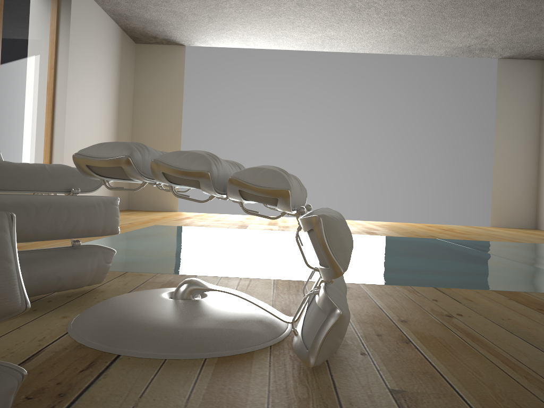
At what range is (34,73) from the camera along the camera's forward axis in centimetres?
447

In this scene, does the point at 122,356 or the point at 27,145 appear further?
the point at 27,145

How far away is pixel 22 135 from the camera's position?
431 cm

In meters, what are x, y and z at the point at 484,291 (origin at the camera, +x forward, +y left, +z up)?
(1.80, -0.81, -0.39)

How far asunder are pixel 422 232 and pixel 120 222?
3.06m

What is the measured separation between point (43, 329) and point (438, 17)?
550 centimetres

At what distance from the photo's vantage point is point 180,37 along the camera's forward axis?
259 inches

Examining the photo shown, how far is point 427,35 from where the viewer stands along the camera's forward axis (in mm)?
6019

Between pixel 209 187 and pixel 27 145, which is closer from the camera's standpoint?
pixel 209 187

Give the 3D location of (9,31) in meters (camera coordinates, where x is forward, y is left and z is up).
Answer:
(4.04, 2.25, 1.36)

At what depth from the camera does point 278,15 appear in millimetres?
5590

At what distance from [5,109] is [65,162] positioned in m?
0.93

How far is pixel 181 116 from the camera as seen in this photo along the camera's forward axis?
6.92 m

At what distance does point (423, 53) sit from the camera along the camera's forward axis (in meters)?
6.79

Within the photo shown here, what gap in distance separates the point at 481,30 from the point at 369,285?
5059 mm

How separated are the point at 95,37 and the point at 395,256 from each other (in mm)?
4449

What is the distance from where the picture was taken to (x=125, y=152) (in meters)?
0.94

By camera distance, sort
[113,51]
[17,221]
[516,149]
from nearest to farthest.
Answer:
[17,221] → [113,51] → [516,149]

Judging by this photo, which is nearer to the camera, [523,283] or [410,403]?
[410,403]

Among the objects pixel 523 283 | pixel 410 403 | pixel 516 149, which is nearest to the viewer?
pixel 410 403

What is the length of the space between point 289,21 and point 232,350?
5.36 m

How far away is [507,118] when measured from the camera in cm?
683

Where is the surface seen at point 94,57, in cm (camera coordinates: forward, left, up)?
(547, 206, 154)
